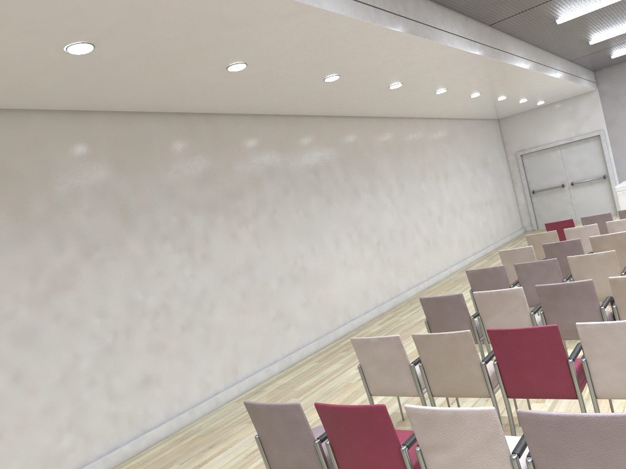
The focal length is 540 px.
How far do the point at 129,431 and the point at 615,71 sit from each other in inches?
581

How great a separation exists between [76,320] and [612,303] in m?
4.87

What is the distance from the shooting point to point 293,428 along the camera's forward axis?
10.1 feet

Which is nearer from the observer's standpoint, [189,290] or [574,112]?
[189,290]

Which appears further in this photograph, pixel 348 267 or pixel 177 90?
pixel 348 267

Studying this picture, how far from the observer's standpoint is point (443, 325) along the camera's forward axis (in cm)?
516

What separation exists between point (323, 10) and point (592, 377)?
10.9 ft

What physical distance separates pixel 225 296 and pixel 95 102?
2.68m

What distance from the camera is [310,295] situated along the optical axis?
316 inches

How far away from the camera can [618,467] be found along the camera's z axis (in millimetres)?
2091

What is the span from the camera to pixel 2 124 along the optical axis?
497 centimetres

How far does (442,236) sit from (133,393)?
8102 millimetres

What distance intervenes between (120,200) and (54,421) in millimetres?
2262

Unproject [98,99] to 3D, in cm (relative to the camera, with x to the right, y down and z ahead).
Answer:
(-211, -133, 534)

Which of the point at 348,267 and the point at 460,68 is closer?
the point at 460,68

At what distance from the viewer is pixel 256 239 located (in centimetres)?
732

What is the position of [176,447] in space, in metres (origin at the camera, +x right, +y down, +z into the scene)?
(-1.34, 2.08, 5.30)

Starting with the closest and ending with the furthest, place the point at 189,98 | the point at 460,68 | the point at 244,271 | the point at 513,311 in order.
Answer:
1. the point at 513,311
2. the point at 189,98
3. the point at 244,271
4. the point at 460,68

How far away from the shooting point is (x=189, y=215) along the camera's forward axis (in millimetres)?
6495

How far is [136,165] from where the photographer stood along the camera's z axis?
6.03 m

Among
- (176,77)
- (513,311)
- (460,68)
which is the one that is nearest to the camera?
(513,311)

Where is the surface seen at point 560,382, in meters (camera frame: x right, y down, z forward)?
(1.56, 0.93, 3.41)

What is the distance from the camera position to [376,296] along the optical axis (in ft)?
30.9
